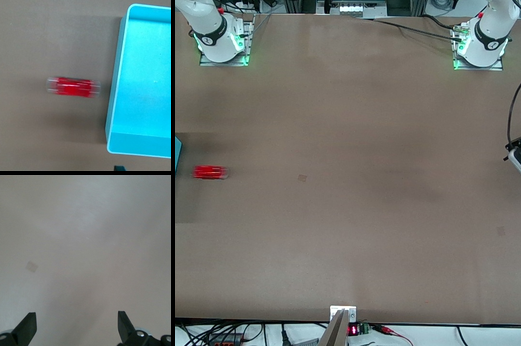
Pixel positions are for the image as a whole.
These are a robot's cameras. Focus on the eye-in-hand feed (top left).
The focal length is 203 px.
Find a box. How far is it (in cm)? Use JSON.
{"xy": [167, 81], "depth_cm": 52.2}
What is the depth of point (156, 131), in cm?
55.3
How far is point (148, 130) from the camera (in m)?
0.553
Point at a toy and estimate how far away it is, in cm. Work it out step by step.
Location: (73, 87)
Edge pixels: (47, 84), (99, 89)
Apparent span = sqrt((99 - 47)^2 + (89 - 84)^2) = 52 px
Real span ≈ 13.7 cm
Depth = focal length * real span / apparent span = 203 * 13.7 / 52 = 53.5 cm
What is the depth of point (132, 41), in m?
0.502
